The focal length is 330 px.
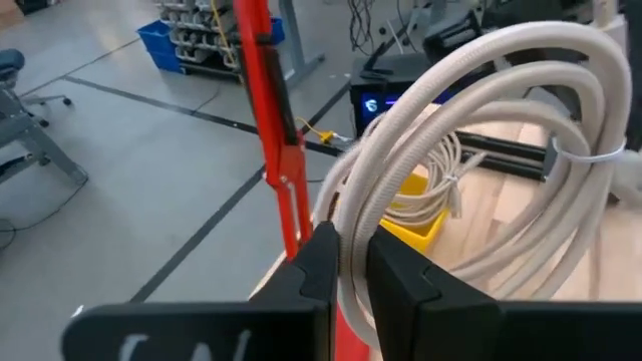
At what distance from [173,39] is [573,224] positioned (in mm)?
3541

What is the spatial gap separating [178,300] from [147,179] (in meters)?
1.032

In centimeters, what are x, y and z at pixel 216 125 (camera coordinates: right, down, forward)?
(-83.8, -45.0, 252.5)

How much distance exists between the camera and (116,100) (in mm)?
3129

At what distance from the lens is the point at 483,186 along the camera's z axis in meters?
0.590

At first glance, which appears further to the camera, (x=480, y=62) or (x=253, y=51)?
(x=253, y=51)

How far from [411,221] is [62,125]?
11.708ft

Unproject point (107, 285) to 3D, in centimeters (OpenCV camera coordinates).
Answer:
(-108.9, 51.3, 162.1)

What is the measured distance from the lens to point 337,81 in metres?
2.747

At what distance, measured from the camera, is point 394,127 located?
88 millimetres

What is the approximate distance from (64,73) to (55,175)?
2125mm

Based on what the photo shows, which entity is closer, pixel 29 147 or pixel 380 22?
pixel 29 147

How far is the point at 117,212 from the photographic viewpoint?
200.7 cm

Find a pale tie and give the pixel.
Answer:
(595, 158)

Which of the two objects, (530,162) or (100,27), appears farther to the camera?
(100,27)

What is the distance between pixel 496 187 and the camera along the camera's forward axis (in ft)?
1.918

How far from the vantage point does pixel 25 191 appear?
2.269 m

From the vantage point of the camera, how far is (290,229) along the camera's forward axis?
30.3 centimetres
